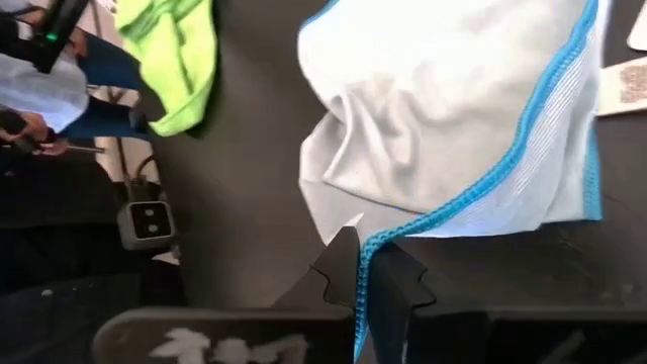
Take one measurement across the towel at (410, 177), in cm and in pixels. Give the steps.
Physical size ≈ 17.5 cm
Edges: (299, 177), (598, 177)
Size in the image = 598 - 299 = 299 px
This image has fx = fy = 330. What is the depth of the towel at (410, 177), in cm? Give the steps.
Distance from the camera = focal length × physical size / size in the image = 330 × 17.5 / 299 = 19.3 cm
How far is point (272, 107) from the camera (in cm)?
29.7
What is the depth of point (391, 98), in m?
0.219
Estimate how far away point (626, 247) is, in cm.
16.4
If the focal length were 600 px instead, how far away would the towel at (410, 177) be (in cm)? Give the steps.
Distance from the camera = focal length × physical size / size in the image = 600 × 17.5 / 299 = 35.1 cm
